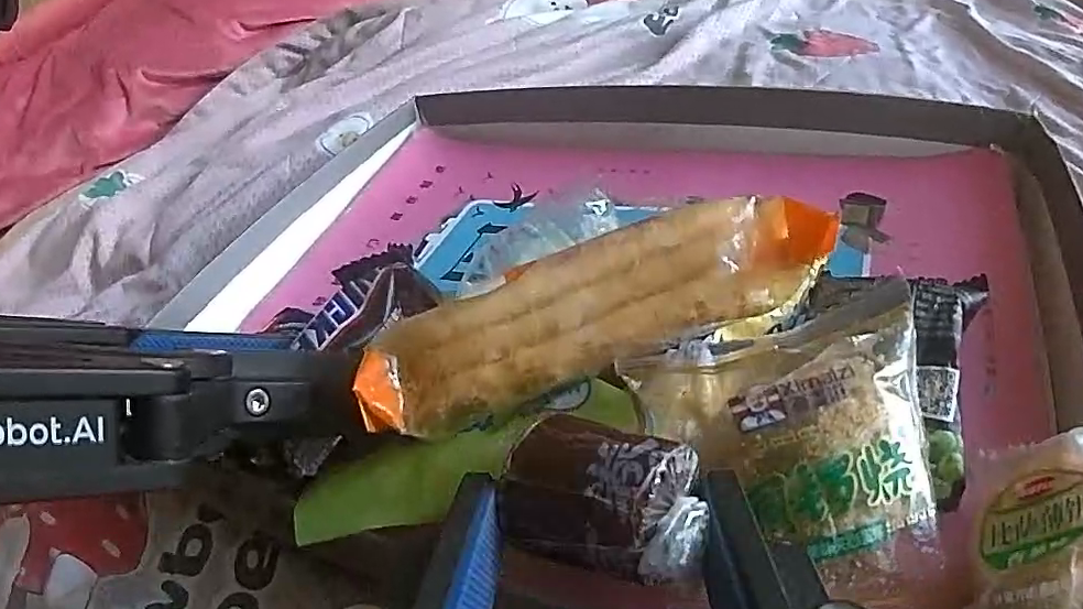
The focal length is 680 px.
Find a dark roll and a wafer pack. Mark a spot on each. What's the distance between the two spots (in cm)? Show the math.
Dark roll: at (599, 493), depth ≈ 10.8 cm
Wafer pack: at (590, 329), depth ≈ 12.5 cm
Gap in the image plane ≈ 2.7 cm
Depth gap = 12.5 - 10.8 = 1.7 cm
Distance = √(gap in the image plane² + depth gap²) = √(2.7² + 1.7²) = 3.2 cm
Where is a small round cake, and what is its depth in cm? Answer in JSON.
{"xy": [1051, 526], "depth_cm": 10.1}
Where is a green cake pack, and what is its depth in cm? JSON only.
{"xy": [831, 461], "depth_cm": 11.5}
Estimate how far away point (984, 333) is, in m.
0.181
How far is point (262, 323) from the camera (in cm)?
24.7
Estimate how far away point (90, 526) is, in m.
0.174
